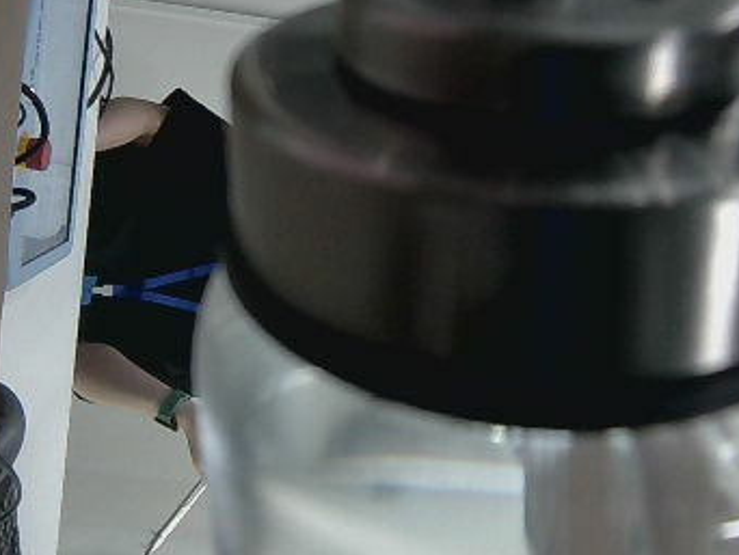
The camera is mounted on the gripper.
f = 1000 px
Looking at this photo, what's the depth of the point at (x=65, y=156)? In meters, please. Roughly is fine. 1.02
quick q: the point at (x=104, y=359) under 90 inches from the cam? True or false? True
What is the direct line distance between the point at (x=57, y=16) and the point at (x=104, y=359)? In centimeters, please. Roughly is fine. 89
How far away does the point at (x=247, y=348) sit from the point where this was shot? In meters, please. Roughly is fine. 0.33
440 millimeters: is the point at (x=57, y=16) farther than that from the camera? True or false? True
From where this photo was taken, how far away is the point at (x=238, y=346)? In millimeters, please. 330
